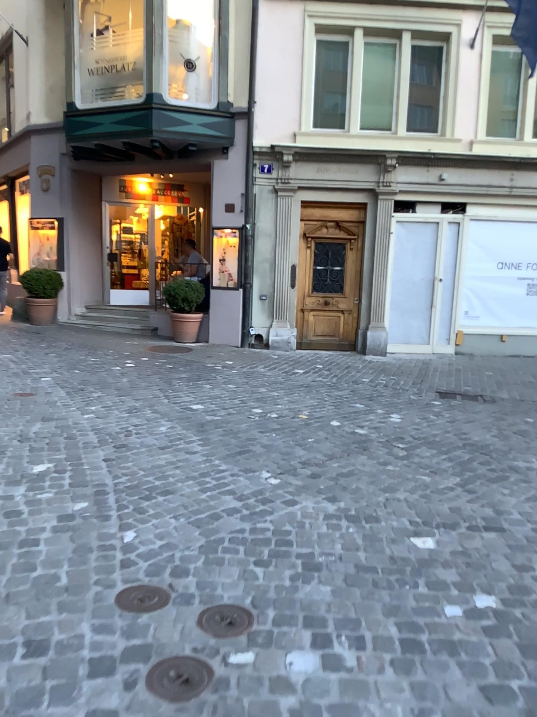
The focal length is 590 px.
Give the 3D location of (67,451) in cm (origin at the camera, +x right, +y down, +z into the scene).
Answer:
(-131, 66, 388)

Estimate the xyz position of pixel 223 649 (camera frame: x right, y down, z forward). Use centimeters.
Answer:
(-14, 97, 191)

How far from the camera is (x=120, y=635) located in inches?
77.5

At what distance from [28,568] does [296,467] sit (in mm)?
1799

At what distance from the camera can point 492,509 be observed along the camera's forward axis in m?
3.16

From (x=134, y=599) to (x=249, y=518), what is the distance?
87cm

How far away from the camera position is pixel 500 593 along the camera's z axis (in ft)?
7.62

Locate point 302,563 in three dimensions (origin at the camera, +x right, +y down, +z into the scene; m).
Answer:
(0.15, 0.90, 2.51)

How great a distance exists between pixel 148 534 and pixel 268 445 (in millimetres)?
1628

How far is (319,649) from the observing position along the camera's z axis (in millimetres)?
1932

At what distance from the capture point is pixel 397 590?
2318 millimetres

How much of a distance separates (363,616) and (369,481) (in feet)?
4.80

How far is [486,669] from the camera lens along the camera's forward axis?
188 centimetres

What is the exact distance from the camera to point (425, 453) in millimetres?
4172

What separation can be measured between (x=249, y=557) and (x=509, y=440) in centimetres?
283

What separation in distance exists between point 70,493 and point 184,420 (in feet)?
5.63

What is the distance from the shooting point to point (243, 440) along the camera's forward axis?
436 cm

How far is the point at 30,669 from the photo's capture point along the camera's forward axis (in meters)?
1.78
